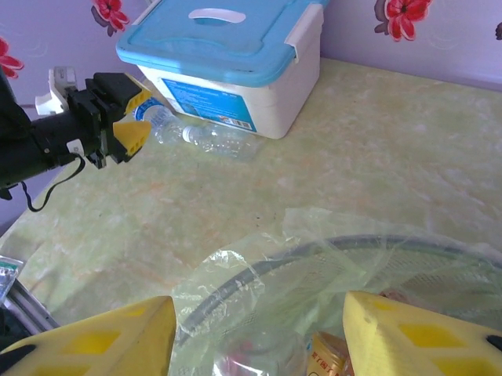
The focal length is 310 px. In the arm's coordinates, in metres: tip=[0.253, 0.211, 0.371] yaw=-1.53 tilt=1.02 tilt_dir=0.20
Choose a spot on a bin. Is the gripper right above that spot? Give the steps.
Bin: pixel (235, 282)
Where the gripper would land: (307, 345)
Error right in the image: about -0.032 m
Error up in the image: about 0.029 m
Image right, in the arm's axes = (cos(yaw), sin(yaw)) = (cos(-1.53), sin(-1.53)) = (0.041, -0.999)
Image up, in the arm's axes = (-sin(yaw), cos(yaw)) = (0.999, 0.041)
Move = error right * image right + error up * image up = -0.032 * (0.041, -0.999) + 0.029 * (0.999, 0.041) = (0.028, 0.033) m
Target = tip + move = (0.253, 0.211) + (0.028, 0.033) = (0.281, 0.244) m
Distance to move = sqrt(0.028^2 + 0.033^2) = 0.043 m
Lined up (within 0.02 m)? 0.043 >= 0.02, so no
